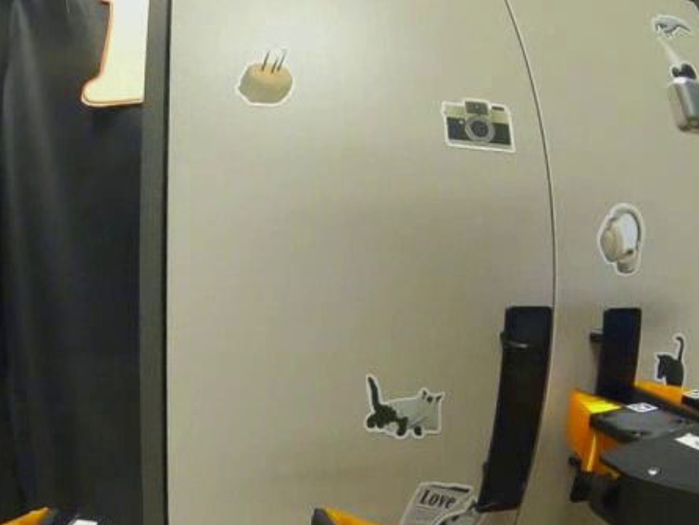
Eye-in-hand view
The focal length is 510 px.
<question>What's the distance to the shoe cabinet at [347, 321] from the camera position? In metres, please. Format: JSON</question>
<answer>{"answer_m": 0.308}</answer>
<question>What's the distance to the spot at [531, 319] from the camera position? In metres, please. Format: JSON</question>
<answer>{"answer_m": 0.281}</answer>
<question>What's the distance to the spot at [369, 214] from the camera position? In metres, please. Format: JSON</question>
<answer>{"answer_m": 0.313}</answer>
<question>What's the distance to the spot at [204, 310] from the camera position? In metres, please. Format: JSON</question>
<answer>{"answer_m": 0.303}</answer>
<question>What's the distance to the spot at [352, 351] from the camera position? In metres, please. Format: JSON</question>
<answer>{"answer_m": 0.307}</answer>
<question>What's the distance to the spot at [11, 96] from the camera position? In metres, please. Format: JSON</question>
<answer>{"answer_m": 0.644}</answer>
